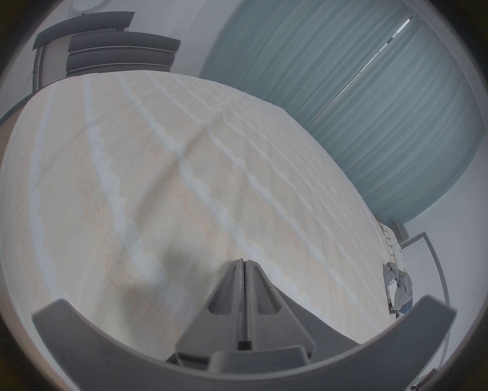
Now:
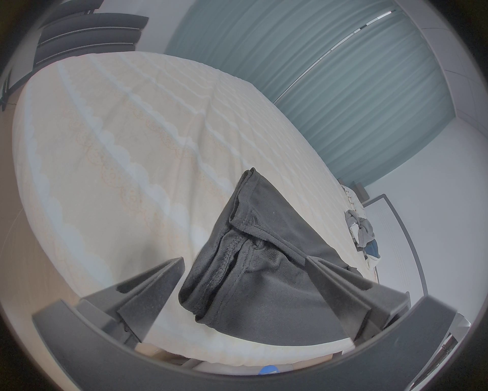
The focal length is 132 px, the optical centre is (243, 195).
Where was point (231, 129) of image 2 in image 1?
[232, 171]
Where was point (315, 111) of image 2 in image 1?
[352, 138]
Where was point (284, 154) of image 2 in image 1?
[317, 202]
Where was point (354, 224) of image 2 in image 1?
[392, 281]
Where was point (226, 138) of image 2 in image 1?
[215, 192]
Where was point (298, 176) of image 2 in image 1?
[334, 235]
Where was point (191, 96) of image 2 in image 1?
[182, 122]
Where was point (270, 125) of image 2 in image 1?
[301, 158]
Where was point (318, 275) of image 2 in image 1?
on the gripper
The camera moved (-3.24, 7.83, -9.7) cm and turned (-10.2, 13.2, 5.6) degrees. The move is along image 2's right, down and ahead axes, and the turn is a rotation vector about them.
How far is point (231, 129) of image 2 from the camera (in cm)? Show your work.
Same point in image 1: (232, 171)
Lens distortion: too large to triangulate
Estimated depth: about 25.4 cm
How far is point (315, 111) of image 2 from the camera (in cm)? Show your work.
Same point in image 1: (352, 138)
Lens distortion: too large to triangulate
Estimated depth: about 119.1 cm
